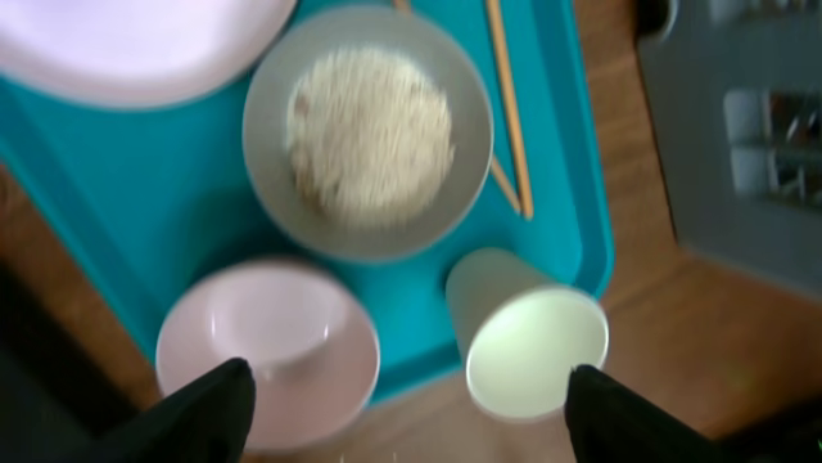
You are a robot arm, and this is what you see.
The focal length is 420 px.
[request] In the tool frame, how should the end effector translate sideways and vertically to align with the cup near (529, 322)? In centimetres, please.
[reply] 5.8 centimetres right, 5.6 centimetres down.
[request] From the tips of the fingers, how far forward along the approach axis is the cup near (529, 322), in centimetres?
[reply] 9.3 centimetres.
